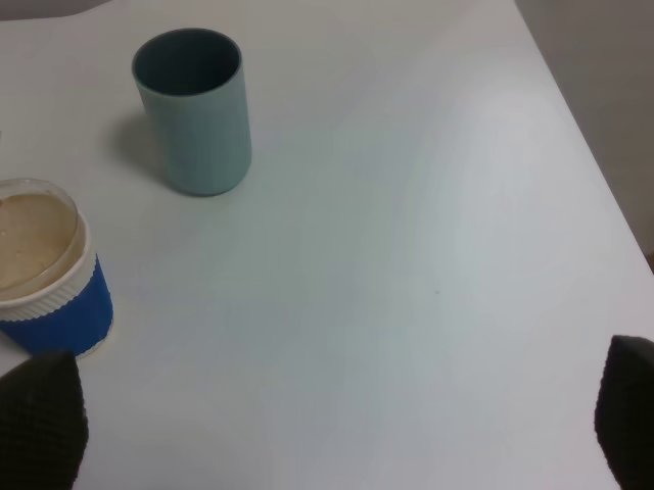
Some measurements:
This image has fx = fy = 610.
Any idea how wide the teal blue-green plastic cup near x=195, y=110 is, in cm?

6.4

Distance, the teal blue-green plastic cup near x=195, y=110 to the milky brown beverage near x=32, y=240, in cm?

12.1

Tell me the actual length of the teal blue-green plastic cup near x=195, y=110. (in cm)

11.3

